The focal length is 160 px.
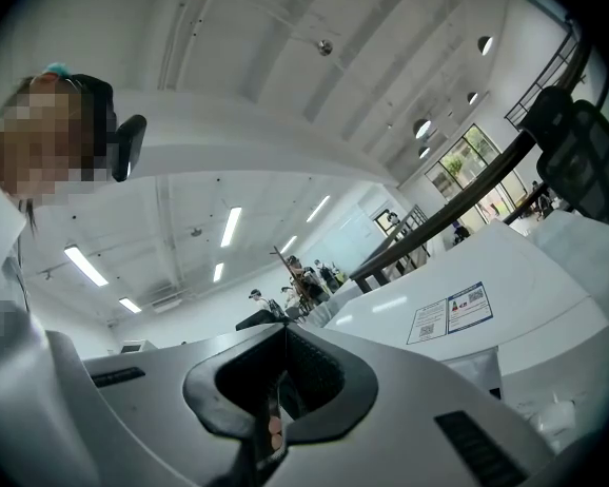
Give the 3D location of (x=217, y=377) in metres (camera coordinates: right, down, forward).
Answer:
(-0.033, 0.053, 0.045)

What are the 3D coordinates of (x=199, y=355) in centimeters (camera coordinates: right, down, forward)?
(-4.5, 5.0, 5.2)

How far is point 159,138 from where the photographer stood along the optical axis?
1.953 feet

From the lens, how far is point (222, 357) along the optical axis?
5.5 centimetres

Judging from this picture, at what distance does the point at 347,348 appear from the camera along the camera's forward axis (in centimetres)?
7.0

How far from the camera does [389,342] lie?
173 millimetres

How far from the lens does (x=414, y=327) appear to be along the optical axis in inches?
6.29

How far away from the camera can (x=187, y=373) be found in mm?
40

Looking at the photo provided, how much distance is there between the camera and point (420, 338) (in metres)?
0.13

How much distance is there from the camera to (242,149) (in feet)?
3.29

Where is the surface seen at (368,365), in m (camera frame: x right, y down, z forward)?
(0.028, 0.052, 0.056)

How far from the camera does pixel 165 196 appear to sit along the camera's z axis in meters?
2.00
